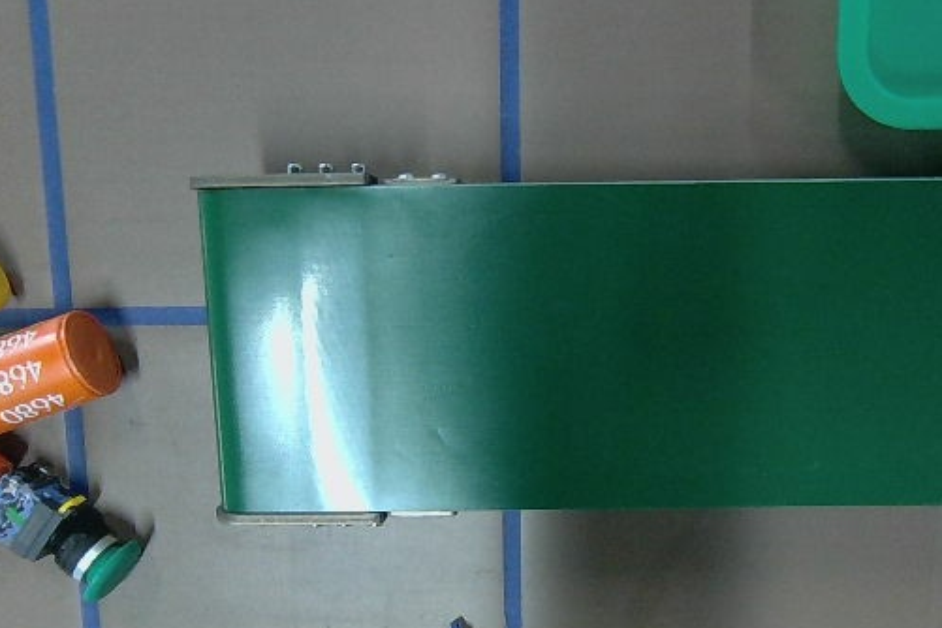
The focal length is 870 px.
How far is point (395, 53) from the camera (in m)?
0.446
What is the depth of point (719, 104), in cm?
44.8
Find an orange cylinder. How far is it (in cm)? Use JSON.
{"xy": [59, 365], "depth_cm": 42.8}
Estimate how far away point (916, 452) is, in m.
0.402
